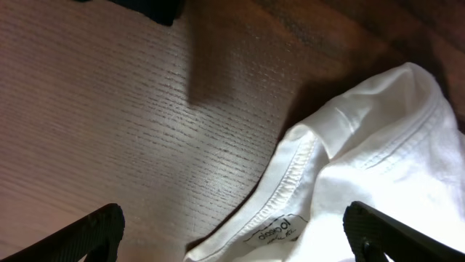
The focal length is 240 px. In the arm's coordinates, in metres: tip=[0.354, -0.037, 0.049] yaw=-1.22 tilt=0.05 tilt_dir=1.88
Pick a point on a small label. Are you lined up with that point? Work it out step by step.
Small label: at (283, 230)
Going straight down, the gripper lands at: (237, 143)
Error right in the picture ≈ 0.035 m
Error up in the picture ≈ -0.068 m
Picture right, in the arm's axes = (cos(yaw), sin(yaw)) = (cos(-1.22), sin(-1.22)) = (0.344, -0.939)
Picture up, in the arm's axes = (-sin(yaw), cos(yaw)) = (0.939, 0.344)
Move = error right × picture right + error up × picture up = 0.035 × (0.344, -0.939) + (-0.068) × (0.939, 0.344) = (-0.052, -0.056) m
Target = tip + move = (0.354, -0.037) + (-0.052, -0.056) = (0.302, -0.093) m
Length of the move = √((-0.052)² + (-0.056)²) = 0.076 m
Lined up (within 0.02 m)? 0.076 ≥ 0.02, so no
